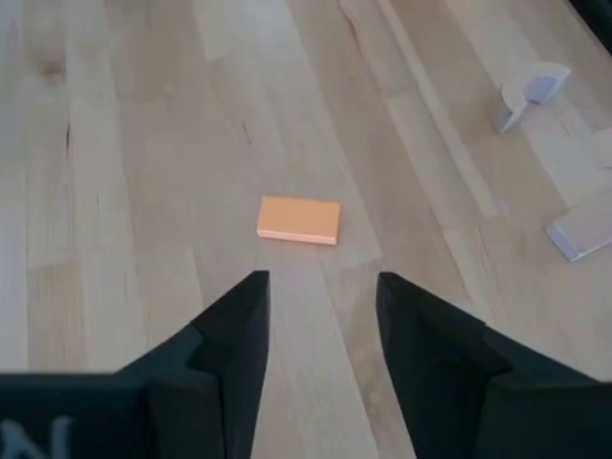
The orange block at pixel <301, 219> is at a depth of 31.6 cm.
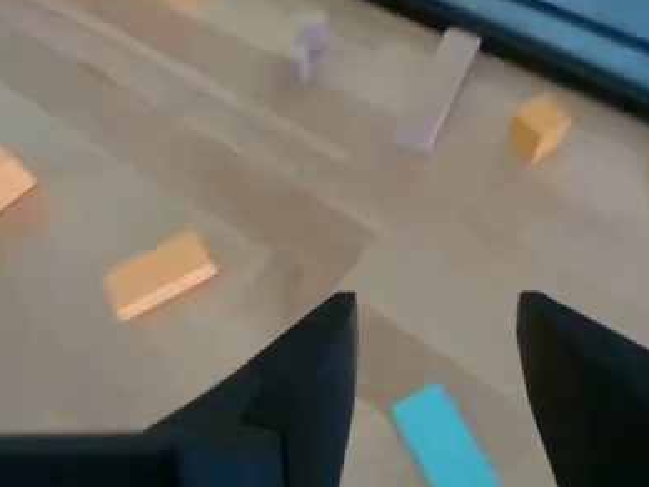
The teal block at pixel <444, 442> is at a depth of 27.4 cm.
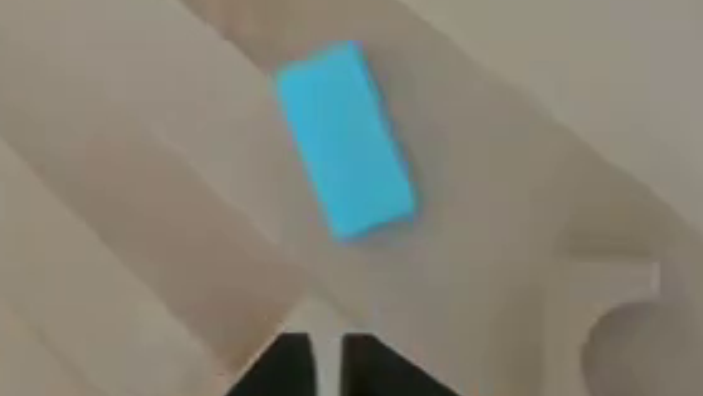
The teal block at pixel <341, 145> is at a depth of 27.6 cm.
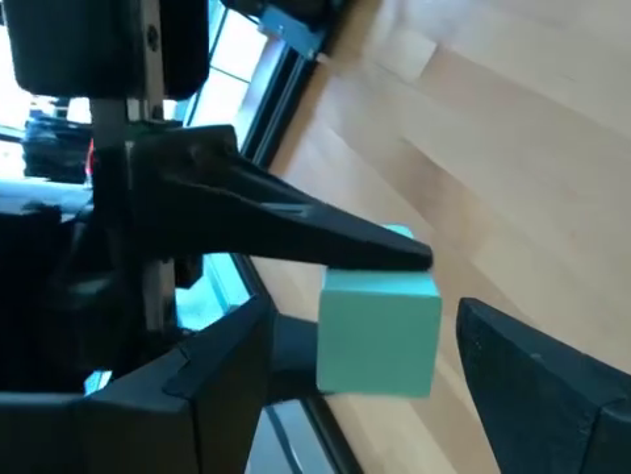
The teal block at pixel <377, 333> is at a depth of 10.3 cm.
